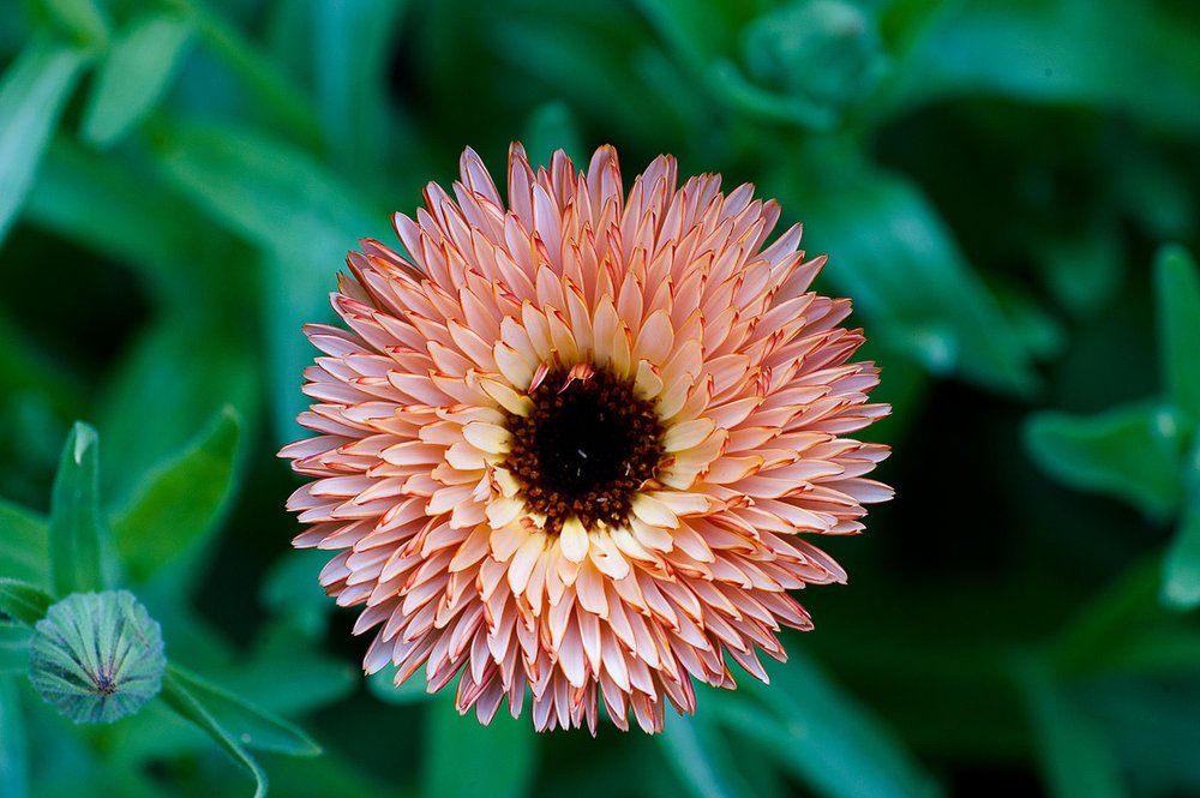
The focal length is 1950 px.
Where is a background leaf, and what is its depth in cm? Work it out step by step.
Location: (78, 516)
Opposite edges: (75, 592), (81, 421)
Span in pixels = sqrt((81 - 75)**2 + (592 - 421)**2) = 171 px
Physical span ~ 1.9 cm
Depth = focal length * physical span / span in pixels = 1950 * 1.9 / 171 = 21.7 cm
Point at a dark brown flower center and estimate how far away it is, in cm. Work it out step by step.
Location: (583, 448)
Opposite edges: (546, 528), (627, 381)
Span in pixels = sqrt((627 - 546)**2 + (528 - 381)**2) = 168 px
Physical span ~ 2.0 cm
Depth = focal length * physical span / span in pixels = 1950 * 2.0 / 168 = 23.2 cm
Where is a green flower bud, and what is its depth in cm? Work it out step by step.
Location: (97, 657)
Opposite edges: (29, 673), (161, 641)
Span in pixels = sqrt((161 - 29)**2 + (673 - 641)**2) = 136 px
Physical span ~ 1.4 cm
Depth = focal length * physical span / span in pixels = 1950 * 1.4 / 136 = 20.1 cm
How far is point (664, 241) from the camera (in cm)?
20.2
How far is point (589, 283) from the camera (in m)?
0.205
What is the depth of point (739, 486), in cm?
20.0
